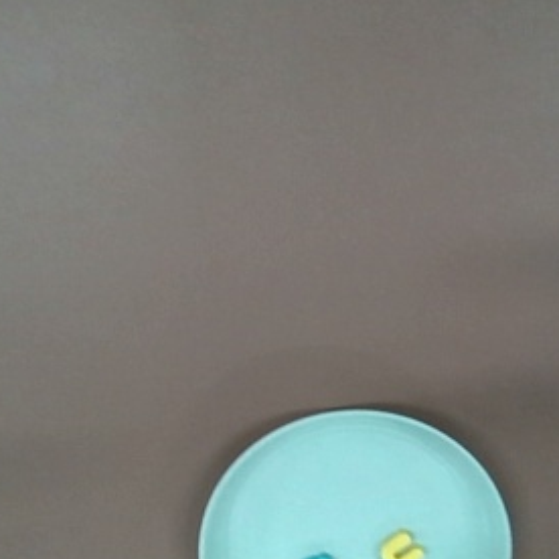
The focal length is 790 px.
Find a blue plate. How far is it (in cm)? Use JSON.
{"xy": [306, 509], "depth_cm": 51.1}
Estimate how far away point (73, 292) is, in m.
0.475
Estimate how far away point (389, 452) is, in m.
0.500
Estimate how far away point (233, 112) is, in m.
0.449
